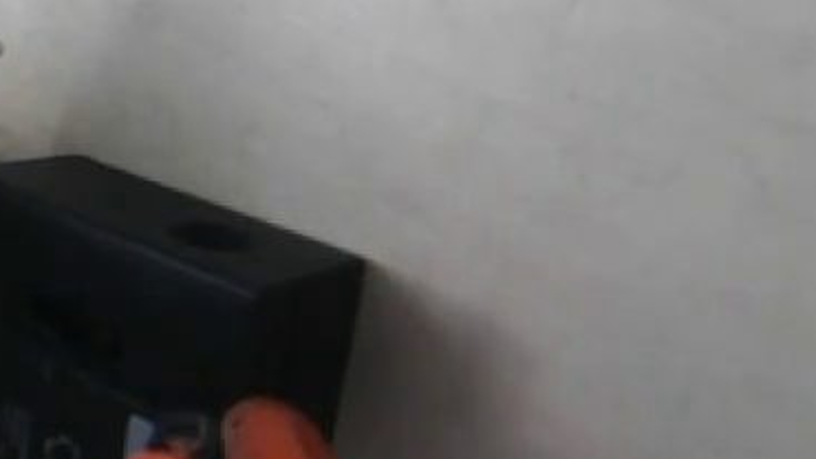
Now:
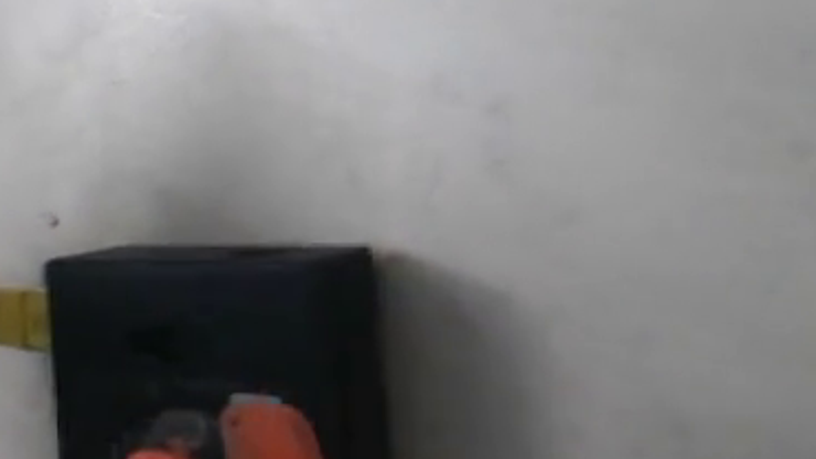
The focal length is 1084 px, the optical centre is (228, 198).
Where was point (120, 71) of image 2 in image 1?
out of view
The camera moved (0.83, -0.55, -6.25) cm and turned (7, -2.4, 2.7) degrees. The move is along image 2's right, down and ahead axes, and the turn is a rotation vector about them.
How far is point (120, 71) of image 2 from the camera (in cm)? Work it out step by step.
In image 1: out of view, so can't triangulate
Depth by eye ≈ 22.4 cm
